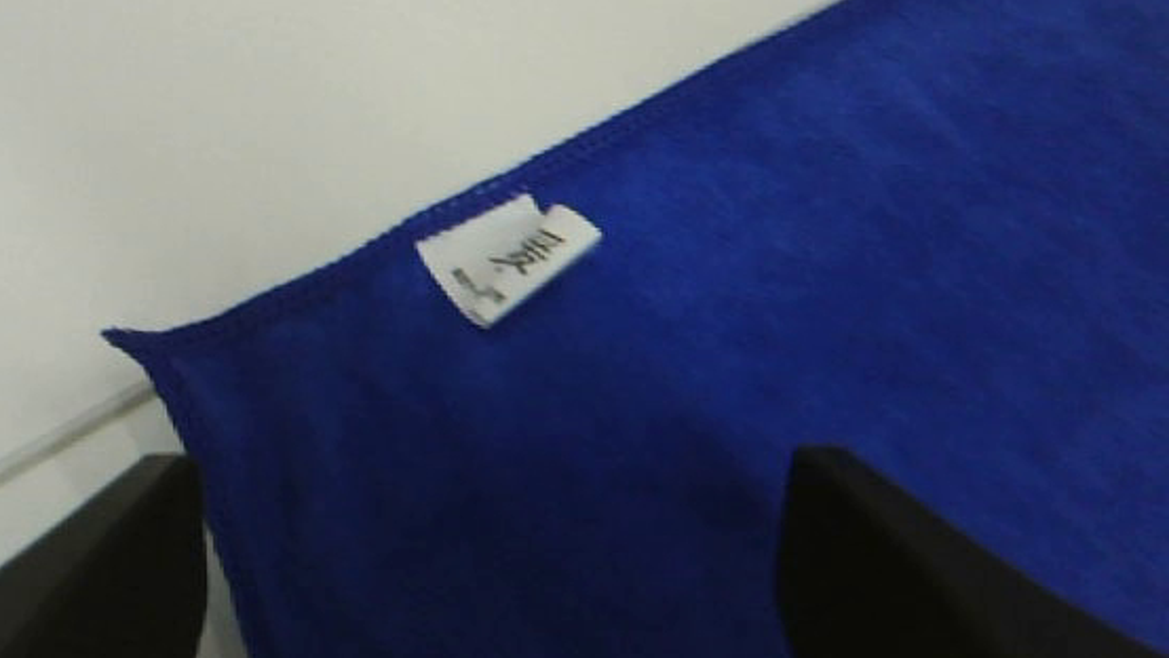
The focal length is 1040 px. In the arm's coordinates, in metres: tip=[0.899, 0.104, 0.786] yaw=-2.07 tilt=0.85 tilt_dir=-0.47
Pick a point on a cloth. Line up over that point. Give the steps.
Cloth: pixel (771, 342)
Where the gripper would land: (490, 610)
Gap right in the picture ≈ 0.053 m
Gap up in the picture ≈ 0.049 m
Picture right, in the arm's axes = (cos(yaw), sin(yaw)) = (cos(-2.07), sin(-2.07)) = (-0.479, -0.878)
Picture up, in the arm's axes = (-sin(yaw), cos(yaw)) = (0.878, -0.479)
Move = gap right × picture right + gap up × picture up = 0.053 × (-0.479, -0.878) + 0.049 × (0.878, -0.479) = (0.018, -0.070) m
Goal = tip + move = (0.899, 0.104) + (0.018, -0.070) = (0.917, 0.034) m
Distance to move = √(0.018² + (-0.070)²) = 0.072 m
Lined up before the move (within 0.02 m)? 0.072 ≥ 0.02, so no
